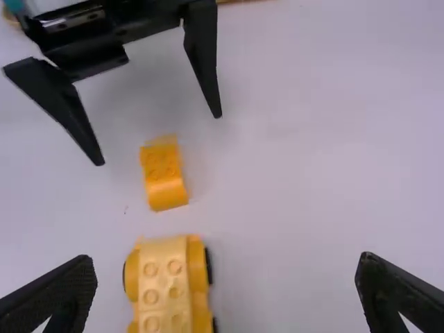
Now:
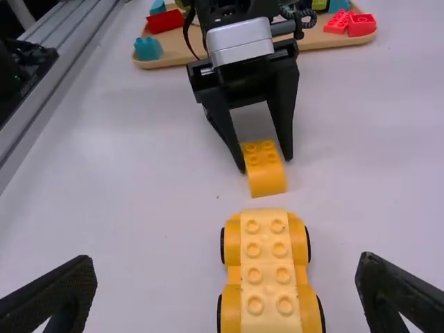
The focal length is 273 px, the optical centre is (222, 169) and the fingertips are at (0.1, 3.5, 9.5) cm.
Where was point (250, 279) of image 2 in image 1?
[147, 329]
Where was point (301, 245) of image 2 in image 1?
[200, 271]
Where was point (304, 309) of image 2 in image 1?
out of view
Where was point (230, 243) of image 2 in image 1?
[131, 279]
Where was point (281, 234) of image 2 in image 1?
[178, 274]
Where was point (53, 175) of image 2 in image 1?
out of view
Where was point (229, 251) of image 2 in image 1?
[131, 288]
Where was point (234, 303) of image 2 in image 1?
out of view
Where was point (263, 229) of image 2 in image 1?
[160, 270]
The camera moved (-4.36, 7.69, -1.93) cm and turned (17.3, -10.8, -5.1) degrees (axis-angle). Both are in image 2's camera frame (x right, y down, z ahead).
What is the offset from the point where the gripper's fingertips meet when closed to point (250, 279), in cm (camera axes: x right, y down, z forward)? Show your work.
In image 1: (147, 329)
Lens distortion: small
With the camera's turn undone = (147, 329) rotated by (-17.3, 10.8, 5.1) degrees = (167, 449)
Disparity in y = 449 - 279 = 170 px
Pixels from centre = 449 - 169 = 280 px
Depth = (focal length * move down - pixels from centre * move ahead) / disparity = (273 * 7.69 - 280 * (-1.93)) / 170 = (2099.37 - (-540.4)) / 170 = 2639.77 / 170 = 15.5 cm
Right of the camera = (x - centre x) * depth / focal length = (250 - 222) * 15.5 / 273 = 1.6 cm
Down from the camera = (y - centre y) * depth / focal length = (279 - 169) * 15.5 / 273 = 6.2 cm
Offset = (right, down, depth) - fingertips = (1.6, 6.2, 15.5) - (0.1, 3.5, 9.5) = (1.5, 2.7, 6.0) cm
Is that point where the fingertips would close? no
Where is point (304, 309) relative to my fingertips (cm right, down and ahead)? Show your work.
In image 1: out of view, so can't triangulate
Depth by eye: about 14.7 cm
Right of the camera = (x - centre x) * depth / focal length = (304 - 222) * 14.7 / 273 = 4.4 cm
Down from the camera = (y - centre y) * depth / focal length = (309 - 169) * 14.7 / 273 = 7.5 cm
Offset = (right, down, depth) - fingertips = (4.4, 7.5, 14.7) - (0.1, 3.5, 9.5) = (4.3, 4.0, 5.2) cm
Is that point where the fingertips would close? no
